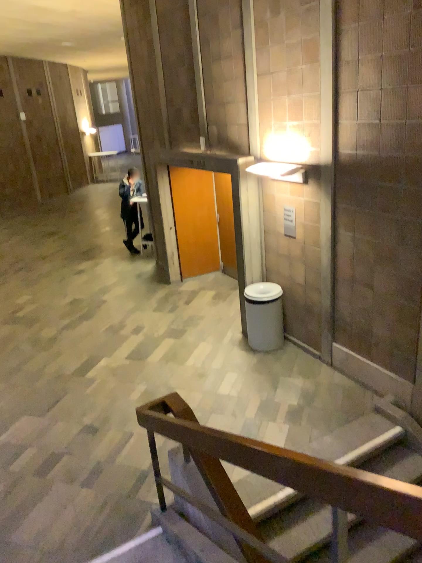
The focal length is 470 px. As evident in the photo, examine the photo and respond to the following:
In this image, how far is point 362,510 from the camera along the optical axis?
1.25 m

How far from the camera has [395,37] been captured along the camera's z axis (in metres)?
3.55

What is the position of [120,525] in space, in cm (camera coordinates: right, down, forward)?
(-66, 184, 344)

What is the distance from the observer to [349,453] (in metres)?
3.98

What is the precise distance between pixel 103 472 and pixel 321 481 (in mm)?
3073

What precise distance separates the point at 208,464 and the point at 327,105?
3.27m

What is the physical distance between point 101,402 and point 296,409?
2027mm

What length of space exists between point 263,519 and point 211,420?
134cm

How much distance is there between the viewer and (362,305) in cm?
458

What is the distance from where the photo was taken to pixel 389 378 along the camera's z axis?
446 centimetres

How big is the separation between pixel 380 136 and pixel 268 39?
167cm

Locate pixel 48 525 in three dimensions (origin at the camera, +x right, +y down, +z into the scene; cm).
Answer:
(-122, 189, 353)

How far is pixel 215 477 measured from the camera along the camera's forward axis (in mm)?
2607

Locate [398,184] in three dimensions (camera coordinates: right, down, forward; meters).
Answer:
(1.55, -0.75, 3.86)

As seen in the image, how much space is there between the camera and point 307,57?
4.39m

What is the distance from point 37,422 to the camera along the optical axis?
4723mm

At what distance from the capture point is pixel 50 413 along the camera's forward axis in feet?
15.9

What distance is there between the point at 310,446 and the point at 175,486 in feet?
4.63
